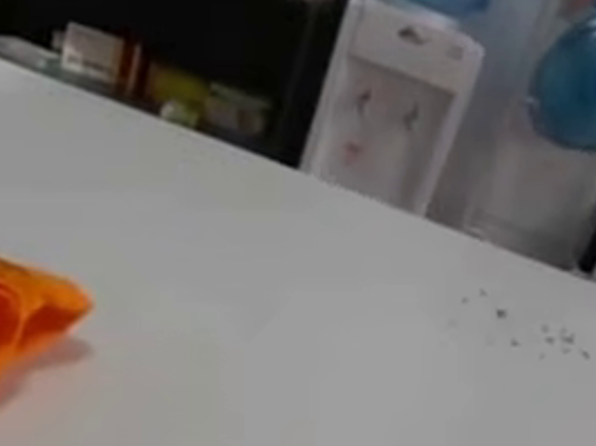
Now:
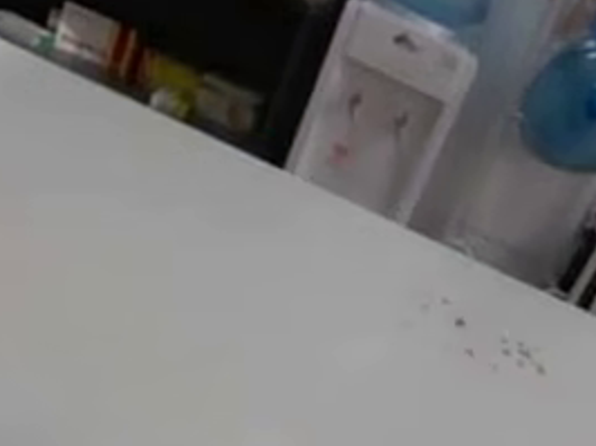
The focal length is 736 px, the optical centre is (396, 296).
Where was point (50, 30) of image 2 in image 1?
[56, 51]
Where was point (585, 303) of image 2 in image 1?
out of view
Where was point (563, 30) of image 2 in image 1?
[568, 10]
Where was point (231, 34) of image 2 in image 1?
[235, 41]
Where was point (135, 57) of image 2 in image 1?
[142, 71]
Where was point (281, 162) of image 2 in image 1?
[294, 163]
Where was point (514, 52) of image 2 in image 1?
[518, 36]
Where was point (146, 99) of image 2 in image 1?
[155, 111]
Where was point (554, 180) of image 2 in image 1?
[567, 161]
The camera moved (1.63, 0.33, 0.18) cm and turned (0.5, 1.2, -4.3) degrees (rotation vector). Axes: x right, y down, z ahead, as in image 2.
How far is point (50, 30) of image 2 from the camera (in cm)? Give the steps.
Same point in image 1: (56, 51)
Lens distortion: small
Corrected for the turn = (56, 51) rotated by (-0.5, -1.2, 4.3) degrees = (58, 30)
Parallax in x = 58 - 50 = 8 px, too small to triangulate
Depth ~ 180.5 cm
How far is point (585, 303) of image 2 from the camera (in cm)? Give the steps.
Same point in image 1: out of view, so can't triangulate
Depth ~ 199.4 cm
